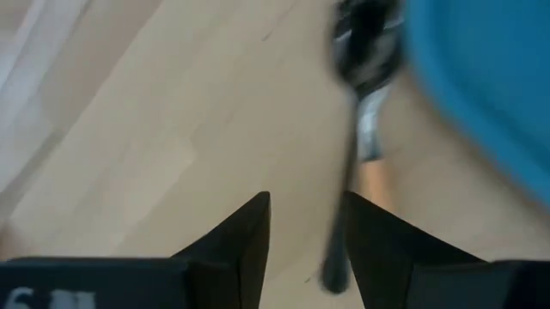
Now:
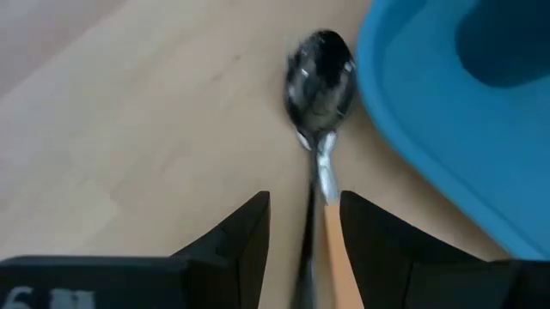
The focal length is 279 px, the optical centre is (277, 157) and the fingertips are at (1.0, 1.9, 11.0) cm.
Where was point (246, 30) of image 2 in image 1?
out of view
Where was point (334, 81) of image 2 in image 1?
[377, 38]
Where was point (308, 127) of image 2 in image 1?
[352, 83]
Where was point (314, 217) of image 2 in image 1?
[352, 176]
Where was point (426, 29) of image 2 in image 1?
out of view
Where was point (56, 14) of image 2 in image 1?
out of view
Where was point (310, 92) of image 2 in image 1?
[356, 46]
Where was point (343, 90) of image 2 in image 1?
[387, 46]
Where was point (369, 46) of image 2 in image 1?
out of view
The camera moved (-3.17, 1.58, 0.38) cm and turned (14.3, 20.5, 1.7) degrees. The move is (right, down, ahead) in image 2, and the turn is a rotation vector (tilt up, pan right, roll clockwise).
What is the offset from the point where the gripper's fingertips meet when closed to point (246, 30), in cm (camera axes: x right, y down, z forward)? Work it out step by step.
In image 1: out of view, so can't triangulate
Depth by eye ≈ 16.7 cm
Right of the camera = (x − centre x) × depth ÷ focal length = (246 − 277) × 16.7 ÷ 279 = -1.9 cm
Down from the camera = (y − centre y) × depth ÷ focal length = (30 − 157) × 16.7 ÷ 279 = -7.6 cm
Offset = (right, down, depth) − fingertips = (-1.9, -7.6, 16.7) − (1.0, 1.9, 11.0) = (-2.9, -9.5, 5.7) cm
Between the fingers? no
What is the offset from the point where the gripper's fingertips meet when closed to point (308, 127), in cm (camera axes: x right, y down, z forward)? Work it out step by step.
In image 1: (352, 83)
Lens distortion: small
Corrected for the turn = (352, 83) rotated by (-14.3, -20.5, -1.7) degrees = (248, 155)
Disparity in x = 248 − 308 = -60 px
Pixels from centre = 248 − 277 = -29 px
Depth = (focal length × move right − pixels from centre × move ahead) ÷ disparity = (279 × (-3.17) − (-29) × 0.38) ÷ (-60) = (-884.43 − (-11.02)) ÷ (-60) = -873.41 ÷ (-60) = 14.6 cm
Right of the camera = (x − centre x) × depth ÷ focal length = (308 − 277) × 14.6 ÷ 279 = 1.6 cm
Down from the camera = (y − centre y) × depth ÷ focal length = (127 − 157) × 14.6 ÷ 279 = -1.6 cm
Offset = (right, down, depth) − fingertips = (1.6, -1.6, 14.6) − (1.0, 1.9, 11.0) = (0.6, -3.5, 3.6) cm
Between the fingers? no
